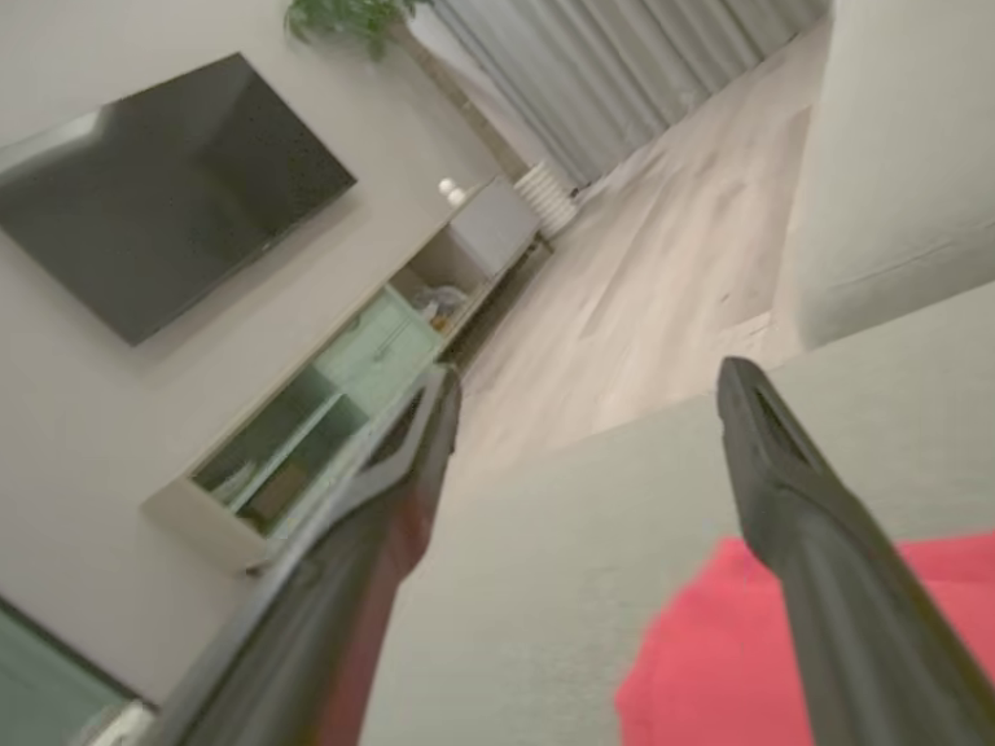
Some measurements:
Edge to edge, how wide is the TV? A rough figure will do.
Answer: 0.7 m
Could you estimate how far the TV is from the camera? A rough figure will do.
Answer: 2.2 m
